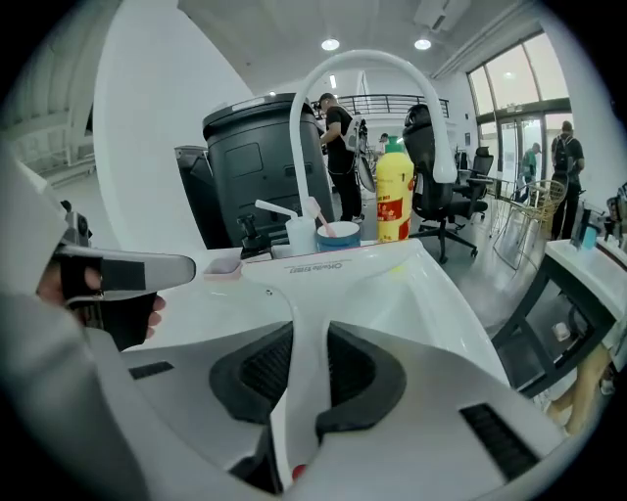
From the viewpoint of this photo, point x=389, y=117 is 365.6 centimetres away.
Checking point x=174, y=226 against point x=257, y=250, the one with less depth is point x=257, y=250.
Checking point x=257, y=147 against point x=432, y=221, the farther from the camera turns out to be point x=432, y=221.
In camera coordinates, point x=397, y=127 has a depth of 373.2 centimetres.
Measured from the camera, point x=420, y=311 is 17.7 centimetres away.
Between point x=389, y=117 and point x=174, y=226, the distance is 618.0 centimetres.
